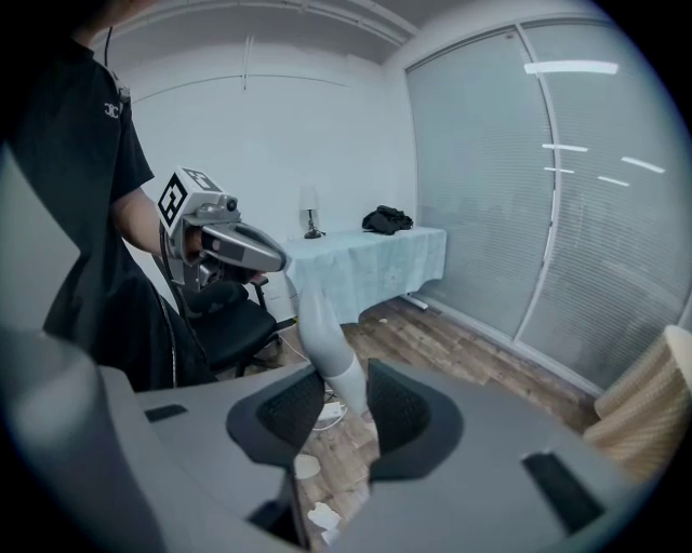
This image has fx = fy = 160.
depth at pixel [394, 231] (mm) ... 1101
camera depth of pixel [418, 310] (mm) ... 1515
closer to camera (pixel [389, 253] vs pixel [369, 206]) ... pixel [389, 253]
